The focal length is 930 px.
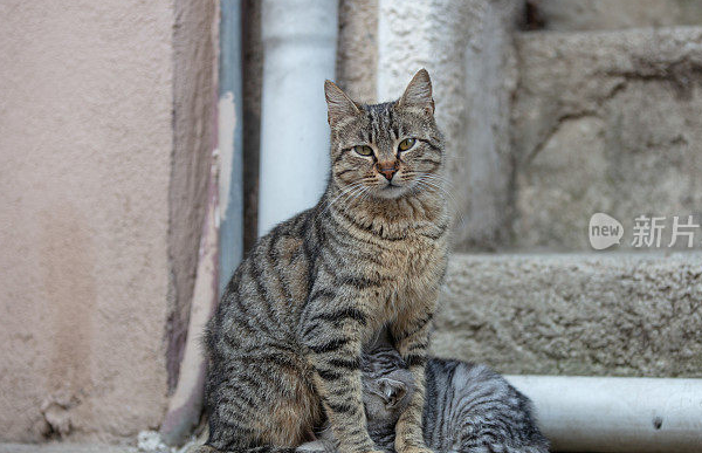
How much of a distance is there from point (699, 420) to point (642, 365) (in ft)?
1.53

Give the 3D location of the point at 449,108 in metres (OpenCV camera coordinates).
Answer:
(0.45, -0.54, 4.26)

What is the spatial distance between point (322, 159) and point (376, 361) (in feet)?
3.51

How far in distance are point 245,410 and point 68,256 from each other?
1.21m

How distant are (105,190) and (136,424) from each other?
3.23 feet

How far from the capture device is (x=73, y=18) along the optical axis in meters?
4.02

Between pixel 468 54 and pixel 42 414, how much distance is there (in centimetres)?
253

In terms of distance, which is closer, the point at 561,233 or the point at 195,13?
the point at 195,13

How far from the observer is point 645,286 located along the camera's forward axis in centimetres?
373

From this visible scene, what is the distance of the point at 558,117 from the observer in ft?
16.3

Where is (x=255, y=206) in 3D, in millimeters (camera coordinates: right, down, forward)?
(-444, -93, 4368)

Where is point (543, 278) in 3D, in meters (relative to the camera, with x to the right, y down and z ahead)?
(0.81, 0.22, 3.91)

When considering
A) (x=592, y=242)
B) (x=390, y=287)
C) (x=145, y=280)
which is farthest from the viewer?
(x=592, y=242)

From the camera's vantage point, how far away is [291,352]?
10.8ft

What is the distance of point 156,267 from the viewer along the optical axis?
3.91m

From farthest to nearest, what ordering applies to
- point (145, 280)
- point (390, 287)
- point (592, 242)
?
point (592, 242)
point (145, 280)
point (390, 287)

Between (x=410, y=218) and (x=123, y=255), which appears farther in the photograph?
(x=123, y=255)

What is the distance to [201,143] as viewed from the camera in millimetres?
4094

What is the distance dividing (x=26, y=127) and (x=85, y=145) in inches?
11.3

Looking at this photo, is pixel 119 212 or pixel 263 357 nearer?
pixel 263 357

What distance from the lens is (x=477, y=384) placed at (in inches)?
140

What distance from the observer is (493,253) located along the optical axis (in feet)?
15.2

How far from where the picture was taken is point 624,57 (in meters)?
4.79
